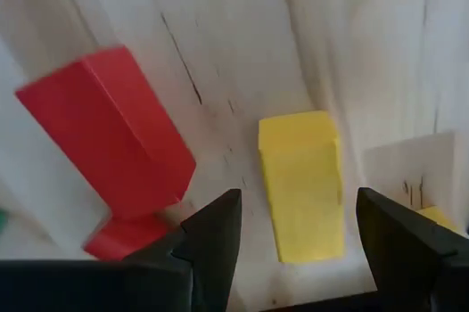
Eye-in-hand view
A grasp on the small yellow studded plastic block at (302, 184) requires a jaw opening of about 2.9 centimetres.
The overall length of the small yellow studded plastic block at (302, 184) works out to 6.5 centimetres.
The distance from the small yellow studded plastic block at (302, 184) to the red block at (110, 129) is 7.1 centimetres.
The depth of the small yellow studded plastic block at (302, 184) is 11.0 centimetres.
